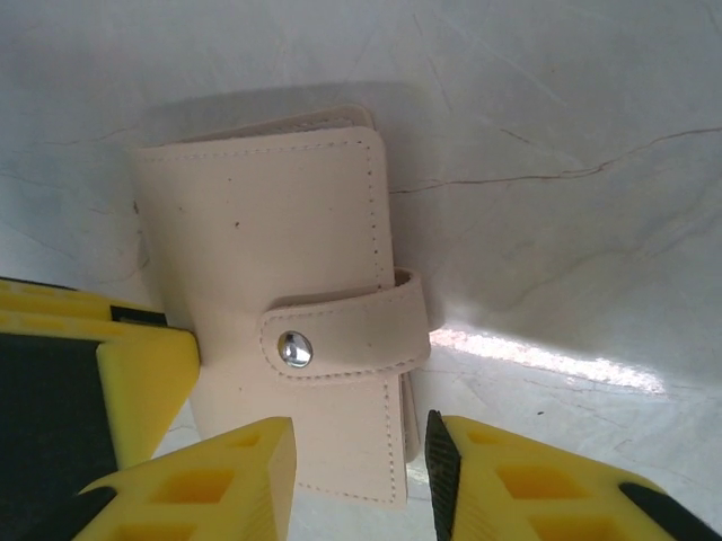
Which is at less depth: the point at x=334, y=522 or the point at x=549, y=388?
The point at x=549, y=388.
Tell me if the point at x=573, y=348 is nearer to the camera than 7 centimetres.
No.
Estimate the camera's range to the point at x=494, y=112.
9.6 centimetres.
How do the point at x=472, y=246 and the point at x=70, y=196 compare, which is closer to the camera?
The point at x=472, y=246.
Camera distance of the point at x=448, y=151?
10.3 centimetres.
